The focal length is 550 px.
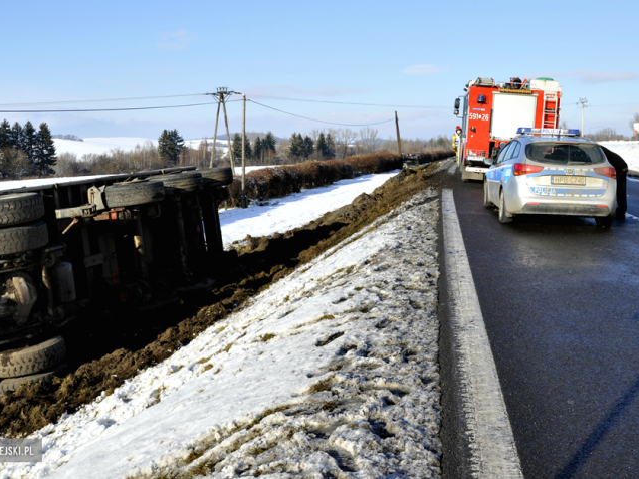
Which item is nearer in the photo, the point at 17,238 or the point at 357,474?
the point at 357,474

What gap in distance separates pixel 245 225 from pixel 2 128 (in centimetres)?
7376

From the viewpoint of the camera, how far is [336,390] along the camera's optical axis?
323cm

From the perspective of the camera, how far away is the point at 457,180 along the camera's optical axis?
2034 cm

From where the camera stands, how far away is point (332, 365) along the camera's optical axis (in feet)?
12.0

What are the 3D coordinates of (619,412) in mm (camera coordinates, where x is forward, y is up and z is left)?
(3179, -981, -1701)

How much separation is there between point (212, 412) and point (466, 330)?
2.12 m

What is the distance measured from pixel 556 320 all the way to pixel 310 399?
264 cm

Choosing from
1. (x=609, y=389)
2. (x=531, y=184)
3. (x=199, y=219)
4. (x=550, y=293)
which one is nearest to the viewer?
(x=609, y=389)

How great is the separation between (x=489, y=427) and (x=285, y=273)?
7.48 metres

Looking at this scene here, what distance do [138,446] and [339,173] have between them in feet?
124

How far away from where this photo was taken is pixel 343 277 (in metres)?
6.59

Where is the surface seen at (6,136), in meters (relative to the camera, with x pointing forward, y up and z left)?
(78.37, 14.80, 44.77)

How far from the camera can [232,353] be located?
4900mm

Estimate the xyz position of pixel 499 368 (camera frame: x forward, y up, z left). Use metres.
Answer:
(3.79, -0.87, -1.22)

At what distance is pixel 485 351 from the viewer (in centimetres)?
403

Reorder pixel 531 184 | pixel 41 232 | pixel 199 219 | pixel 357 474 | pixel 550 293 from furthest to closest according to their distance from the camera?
pixel 199 219 > pixel 531 184 > pixel 41 232 > pixel 550 293 > pixel 357 474

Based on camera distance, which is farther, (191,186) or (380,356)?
(191,186)

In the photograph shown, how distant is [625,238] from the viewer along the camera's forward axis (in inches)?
341

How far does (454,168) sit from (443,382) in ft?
89.4

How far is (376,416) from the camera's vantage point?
9.54 ft

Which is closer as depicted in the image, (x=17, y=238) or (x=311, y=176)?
(x=17, y=238)

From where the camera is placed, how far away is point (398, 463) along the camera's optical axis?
2514mm
